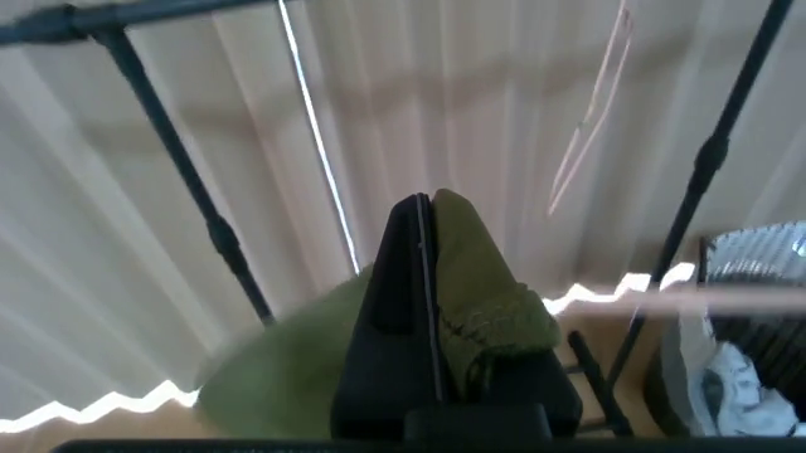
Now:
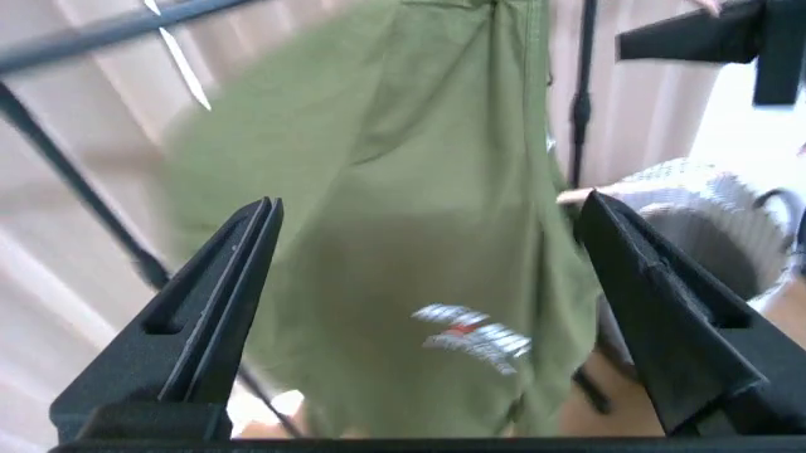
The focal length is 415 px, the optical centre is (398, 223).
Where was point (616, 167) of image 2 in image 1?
[718, 215]
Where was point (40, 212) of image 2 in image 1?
[134, 155]
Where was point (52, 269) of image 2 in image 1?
[134, 210]
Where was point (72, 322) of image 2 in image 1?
[142, 260]
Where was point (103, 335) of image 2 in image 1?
[167, 278]
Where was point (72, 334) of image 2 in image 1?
[140, 270]
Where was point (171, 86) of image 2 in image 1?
[276, 54]
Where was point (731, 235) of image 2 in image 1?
out of view
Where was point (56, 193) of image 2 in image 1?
[150, 140]
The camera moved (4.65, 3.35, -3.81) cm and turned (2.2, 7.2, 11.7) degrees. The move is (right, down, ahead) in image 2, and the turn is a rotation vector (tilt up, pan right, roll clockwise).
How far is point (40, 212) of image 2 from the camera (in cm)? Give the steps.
Same point in image 1: (134, 155)
Lens distortion: small
Corrected for the turn = (134, 155) rotated by (-2.2, -7.2, -11.7) degrees = (47, 231)
Disparity in y = 231 - 212 = 19 px
Pixels from centre = 231 - 223 = 8 px
Depth = (focal length * move down - pixels from centre * move ahead) / disparity = (415 * 3.35 - 8 * (-3.81)) / 19 = (1390.25 - (-30.48)) / 19 = 1420.73 / 19 = 74.8 cm
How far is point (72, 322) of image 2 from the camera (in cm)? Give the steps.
Same point in image 1: (142, 260)
Lens distortion: small
Corrected for the turn = (142, 260) rotated by (-2.2, -7.2, -11.7) degrees = (78, 342)
Disparity in y = 342 - 322 = 20 px
Pixels from centre = 342 - 223 = 119 px
Depth = (focal length * move down - pixels from centre * move ahead) / disparity = (415 * 3.35 - 119 * (-3.81)) / 20 = (1390.25 - (-453.39)) / 20 = 1843.64 / 20 = 92.2 cm
